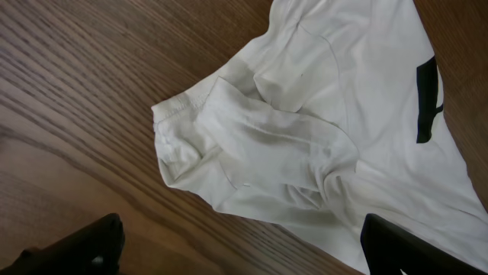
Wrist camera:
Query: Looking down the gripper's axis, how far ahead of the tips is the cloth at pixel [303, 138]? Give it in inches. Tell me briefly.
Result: 5.7 in from the fingertips.
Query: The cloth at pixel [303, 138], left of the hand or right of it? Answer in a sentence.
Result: I'm going with right.
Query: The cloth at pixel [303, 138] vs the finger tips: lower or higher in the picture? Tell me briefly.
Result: In the picture, the cloth at pixel [303, 138] appears higher than the finger tips.
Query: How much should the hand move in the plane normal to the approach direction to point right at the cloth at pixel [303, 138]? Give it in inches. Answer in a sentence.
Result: Move 2.3 in to the right and 1.3 in down.
